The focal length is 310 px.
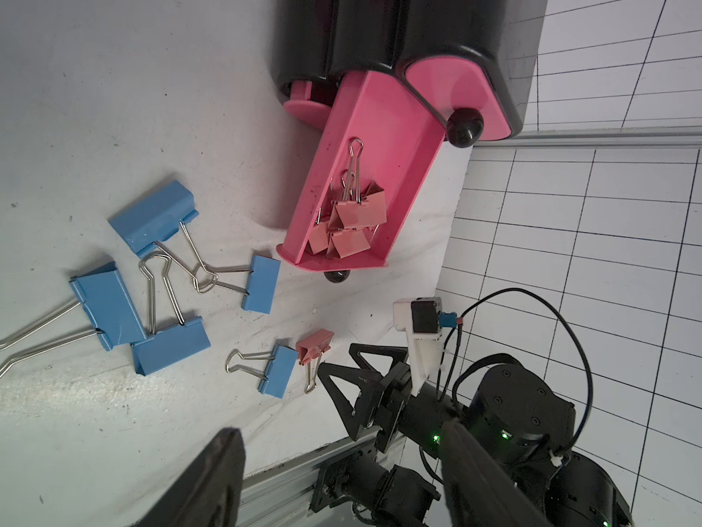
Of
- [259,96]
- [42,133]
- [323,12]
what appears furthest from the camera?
[259,96]

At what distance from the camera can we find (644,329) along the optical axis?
663mm

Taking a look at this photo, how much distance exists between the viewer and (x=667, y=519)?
0.60 m

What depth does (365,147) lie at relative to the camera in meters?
0.32

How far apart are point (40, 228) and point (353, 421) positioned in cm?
29.5

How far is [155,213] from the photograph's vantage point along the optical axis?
0.667 feet

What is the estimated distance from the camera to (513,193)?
33.15 inches

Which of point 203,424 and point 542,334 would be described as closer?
point 203,424

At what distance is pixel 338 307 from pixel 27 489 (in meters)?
0.34

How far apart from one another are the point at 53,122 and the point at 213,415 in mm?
254

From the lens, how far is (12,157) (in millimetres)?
150

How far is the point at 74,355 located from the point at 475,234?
86.7 cm

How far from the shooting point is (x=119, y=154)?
190 millimetres

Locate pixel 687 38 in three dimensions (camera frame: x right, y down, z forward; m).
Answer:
(0.521, -0.330, 0.516)

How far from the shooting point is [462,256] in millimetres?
881

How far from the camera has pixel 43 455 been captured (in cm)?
18.6

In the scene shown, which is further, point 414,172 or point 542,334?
point 542,334

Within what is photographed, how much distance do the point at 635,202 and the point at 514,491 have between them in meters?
0.87

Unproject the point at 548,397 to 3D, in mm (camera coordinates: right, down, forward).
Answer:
(180, 115, 298)

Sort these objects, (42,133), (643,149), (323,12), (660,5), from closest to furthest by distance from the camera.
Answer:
(42,133)
(323,12)
(660,5)
(643,149)

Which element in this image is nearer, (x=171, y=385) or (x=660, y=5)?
(x=171, y=385)

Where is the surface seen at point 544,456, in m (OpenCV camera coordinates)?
(0.158, 0.149, 0.268)

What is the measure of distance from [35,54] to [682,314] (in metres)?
0.95
